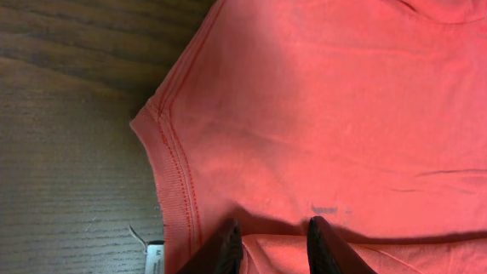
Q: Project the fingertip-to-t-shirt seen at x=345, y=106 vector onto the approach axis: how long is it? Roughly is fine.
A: 0.14 m
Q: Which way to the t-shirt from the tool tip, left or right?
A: right
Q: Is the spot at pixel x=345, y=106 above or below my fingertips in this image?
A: above
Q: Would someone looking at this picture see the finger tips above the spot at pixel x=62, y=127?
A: no
